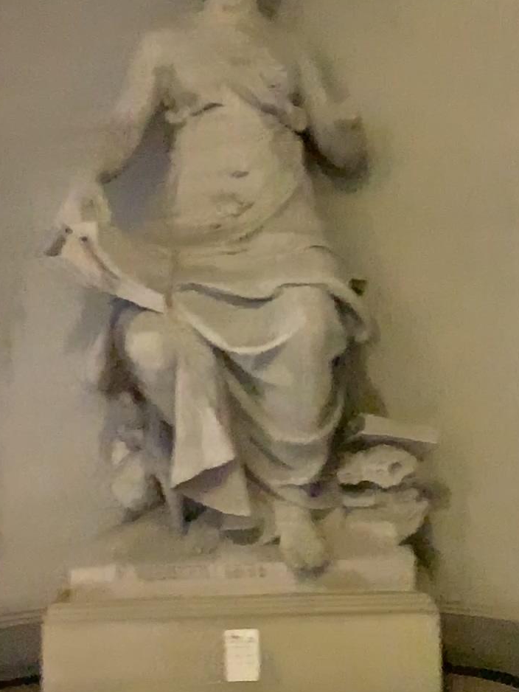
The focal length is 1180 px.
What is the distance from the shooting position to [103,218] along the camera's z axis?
4907 millimetres

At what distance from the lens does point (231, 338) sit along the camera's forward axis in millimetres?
4753

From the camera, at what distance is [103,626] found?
4.89 meters

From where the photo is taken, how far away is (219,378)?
480 centimetres

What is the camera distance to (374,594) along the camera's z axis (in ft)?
16.0

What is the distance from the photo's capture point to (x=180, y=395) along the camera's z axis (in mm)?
4788

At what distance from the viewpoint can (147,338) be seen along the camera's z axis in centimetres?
482

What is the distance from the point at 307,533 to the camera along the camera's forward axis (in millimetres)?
5016

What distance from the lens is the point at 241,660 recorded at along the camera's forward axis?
16.1 ft
